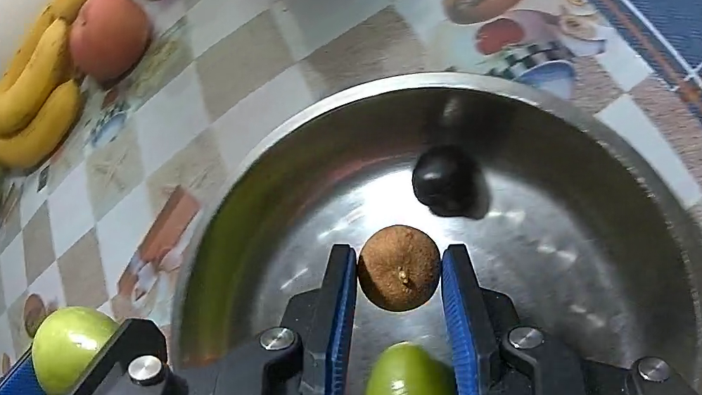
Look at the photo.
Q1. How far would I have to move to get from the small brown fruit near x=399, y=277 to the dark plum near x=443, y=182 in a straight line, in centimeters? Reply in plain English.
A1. They're about 6.8 cm apart.

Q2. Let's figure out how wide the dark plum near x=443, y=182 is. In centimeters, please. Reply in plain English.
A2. I'd say 2.7 cm.

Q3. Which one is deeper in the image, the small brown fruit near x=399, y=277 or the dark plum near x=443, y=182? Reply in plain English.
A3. That would be the dark plum.

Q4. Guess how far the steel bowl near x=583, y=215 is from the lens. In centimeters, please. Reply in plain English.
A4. Looks like 16.8 cm.

